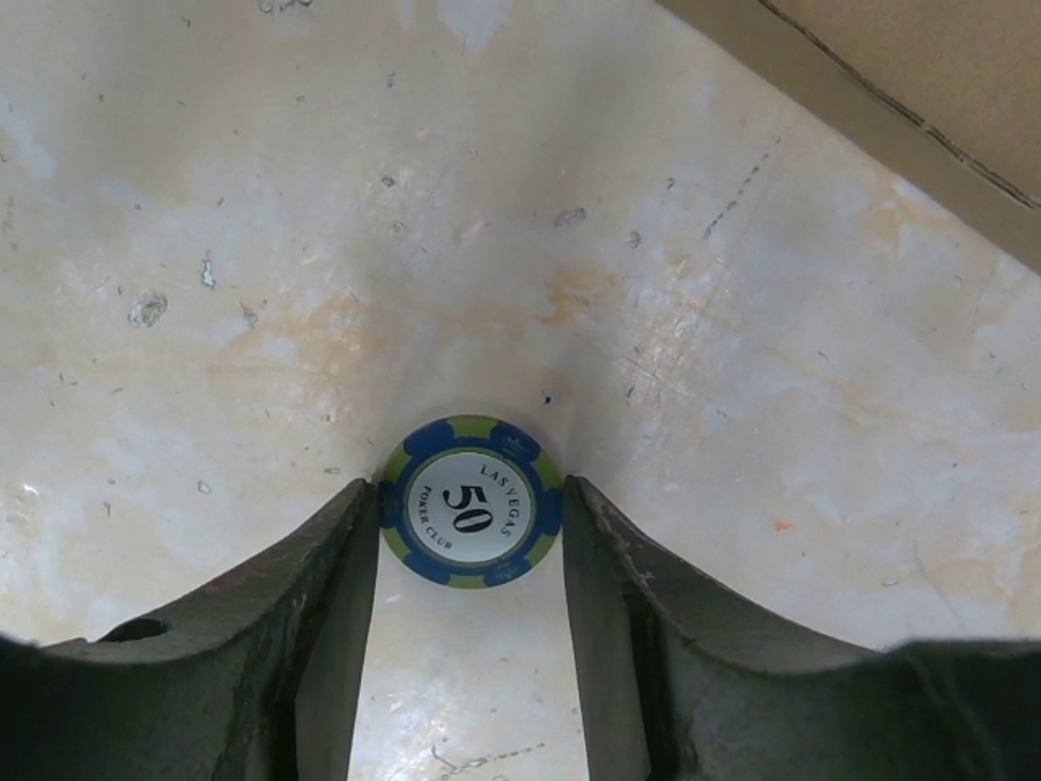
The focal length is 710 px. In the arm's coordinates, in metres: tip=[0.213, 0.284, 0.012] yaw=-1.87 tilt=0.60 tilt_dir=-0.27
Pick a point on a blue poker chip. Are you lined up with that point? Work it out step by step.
Blue poker chip: pixel (472, 479)
Where the gripper would land if it went straight down: (471, 492)
Gap right in the picture ≈ 0.001 m
Gap up in the picture ≈ 0.004 m
Picture right, in the arm's axes = (cos(yaw), sin(yaw)) = (cos(-1.87), sin(-1.87)) = (-0.295, -0.956)
Picture up, in the arm's axes = (-sin(yaw), cos(yaw)) = (0.956, -0.295)
Move = gap right · picture right + gap up · picture up = 0.001 · (-0.295, -0.956) + 0.004 · (0.956, -0.295) = (0.004, -0.002) m
New position = tip + move = (0.213, 0.284) + (0.004, -0.002) = (0.217, 0.282) m
Distance to move = √(0.004² + (-0.002)²) = 0.004 m
Lined up (within 0.02 m)? 0.004 < 0.02, so yes
